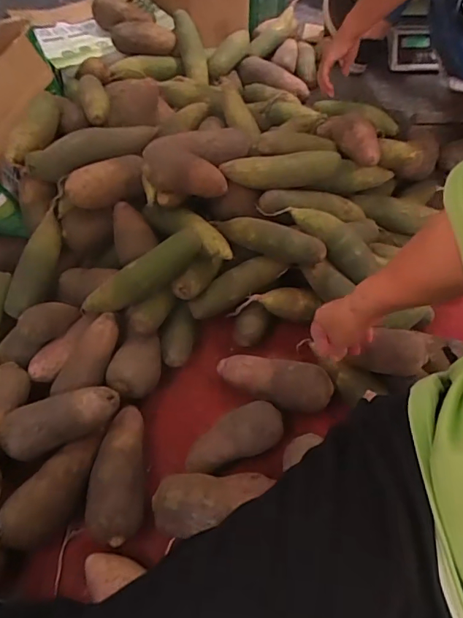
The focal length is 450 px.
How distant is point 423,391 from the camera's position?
366mm

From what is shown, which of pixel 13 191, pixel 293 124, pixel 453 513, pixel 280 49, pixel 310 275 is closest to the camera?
pixel 453 513

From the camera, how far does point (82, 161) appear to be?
2.573 ft

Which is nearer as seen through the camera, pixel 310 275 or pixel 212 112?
pixel 310 275

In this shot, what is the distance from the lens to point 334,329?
21.54 inches

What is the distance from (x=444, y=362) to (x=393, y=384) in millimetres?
96

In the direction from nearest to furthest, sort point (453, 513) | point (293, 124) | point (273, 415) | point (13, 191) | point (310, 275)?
point (453, 513), point (273, 415), point (310, 275), point (13, 191), point (293, 124)

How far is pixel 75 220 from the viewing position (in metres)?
0.776

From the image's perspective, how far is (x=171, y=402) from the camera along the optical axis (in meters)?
0.732

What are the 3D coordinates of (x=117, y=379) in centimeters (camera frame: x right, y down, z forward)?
(-17.3, 10.8, 67.9)

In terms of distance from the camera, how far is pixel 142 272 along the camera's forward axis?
680mm

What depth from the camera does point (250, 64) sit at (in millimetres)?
1174

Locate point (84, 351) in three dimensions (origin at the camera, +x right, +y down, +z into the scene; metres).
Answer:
(-0.226, 0.064, 0.683)

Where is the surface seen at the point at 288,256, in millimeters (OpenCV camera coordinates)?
(91, -83, 710)

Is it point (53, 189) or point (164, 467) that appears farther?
point (53, 189)

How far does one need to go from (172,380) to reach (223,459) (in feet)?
0.557

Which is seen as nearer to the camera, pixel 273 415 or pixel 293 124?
pixel 273 415

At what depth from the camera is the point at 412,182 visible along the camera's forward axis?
3.161 feet

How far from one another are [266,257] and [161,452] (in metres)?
0.357

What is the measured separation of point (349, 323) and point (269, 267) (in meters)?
0.242

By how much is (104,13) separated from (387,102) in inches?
30.29

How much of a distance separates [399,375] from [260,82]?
84.9 centimetres

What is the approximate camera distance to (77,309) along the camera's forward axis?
747 millimetres
